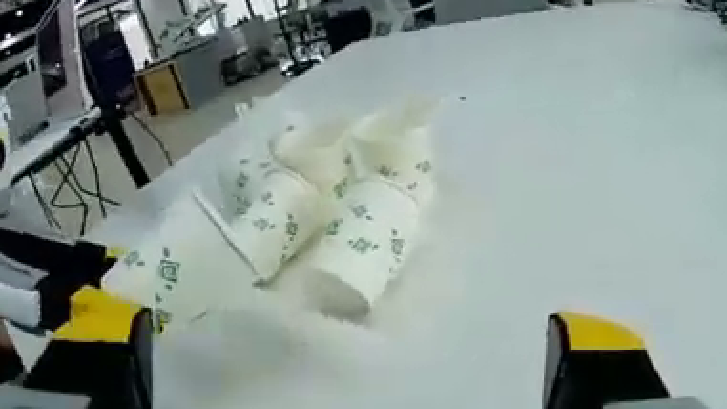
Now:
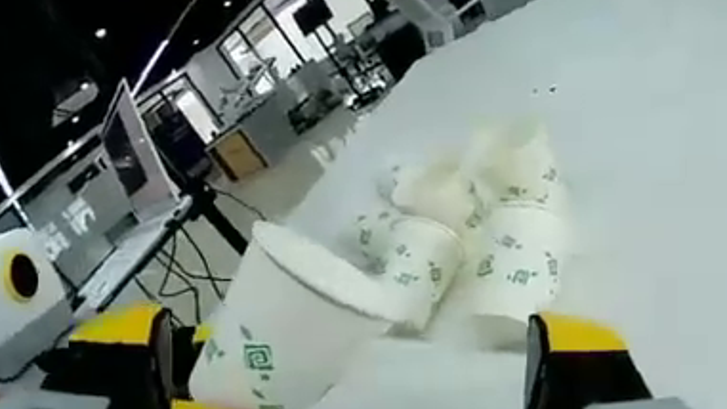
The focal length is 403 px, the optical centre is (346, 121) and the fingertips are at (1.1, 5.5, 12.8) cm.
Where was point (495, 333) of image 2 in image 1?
[321, 293]
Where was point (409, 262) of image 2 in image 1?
[270, 210]
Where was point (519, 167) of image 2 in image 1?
[396, 150]
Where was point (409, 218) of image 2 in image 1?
[282, 171]
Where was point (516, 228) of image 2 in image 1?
[372, 202]
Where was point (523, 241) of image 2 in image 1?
[374, 214]
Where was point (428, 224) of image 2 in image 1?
[296, 180]
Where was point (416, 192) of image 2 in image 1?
[298, 150]
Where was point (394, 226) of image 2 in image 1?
[267, 175]
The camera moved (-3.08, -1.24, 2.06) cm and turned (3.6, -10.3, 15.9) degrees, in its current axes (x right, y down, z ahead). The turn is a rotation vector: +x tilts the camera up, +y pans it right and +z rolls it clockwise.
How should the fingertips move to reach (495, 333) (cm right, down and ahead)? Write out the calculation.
In image 1: (321, 293)
Lens distortion: too large to triangulate
Depth ≈ 23.0 cm
Right of the camera ≈ 10.0 cm
Down from the camera ≈ 14.2 cm
Offset = (right, down, depth) − fingertips = (10.0, 14.2, 23.0) − (1.1, 5.5, 12.8) = (8.9, 8.7, 10.2) cm
Would the fingertips close on that exact spot? no
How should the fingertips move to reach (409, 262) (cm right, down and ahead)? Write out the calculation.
In image 1: (270, 210)
Lens distortion: too large to triangulate
Depth ≈ 30.7 cm
Right of the camera ≈ 5.1 cm
Down from the camera ≈ 11.3 cm
Offset = (right, down, depth) − fingertips = (5.1, 11.3, 30.7) − (1.1, 5.5, 12.8) = (4.0, 5.8, 17.9) cm
Would the fingertips close on that exact spot? no
